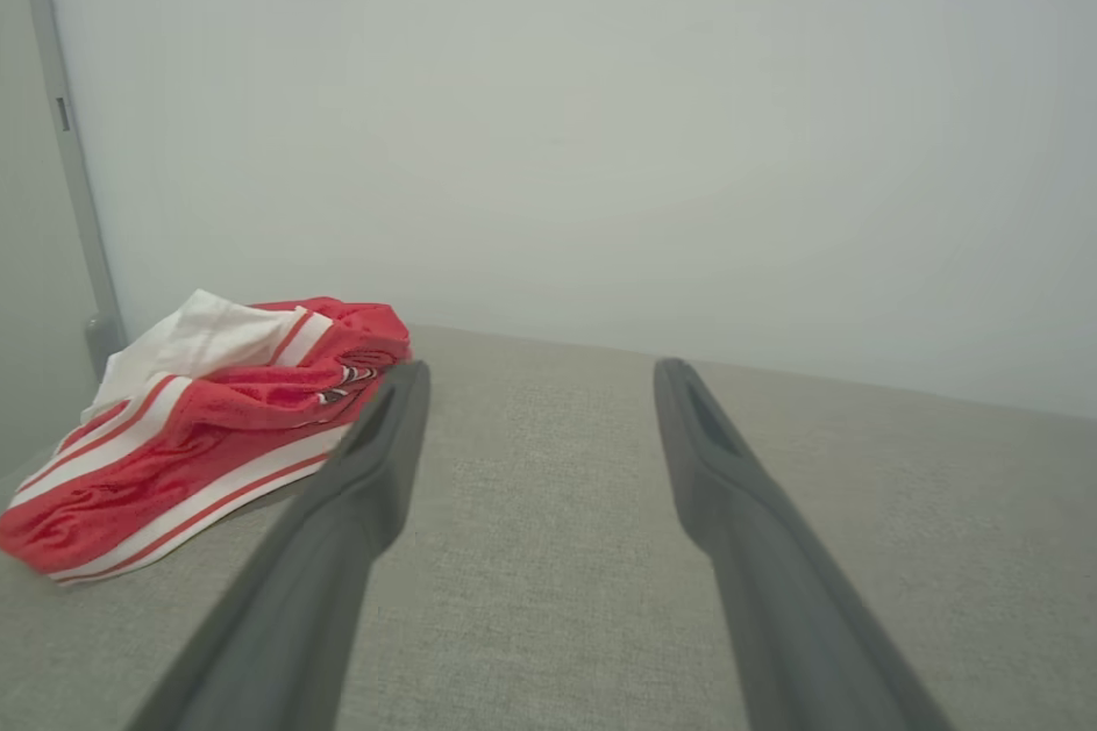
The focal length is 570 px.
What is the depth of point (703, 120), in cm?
57.7
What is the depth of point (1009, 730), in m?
0.215
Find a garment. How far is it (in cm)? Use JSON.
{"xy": [235, 388], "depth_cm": 27.7}
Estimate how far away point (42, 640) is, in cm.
22.2
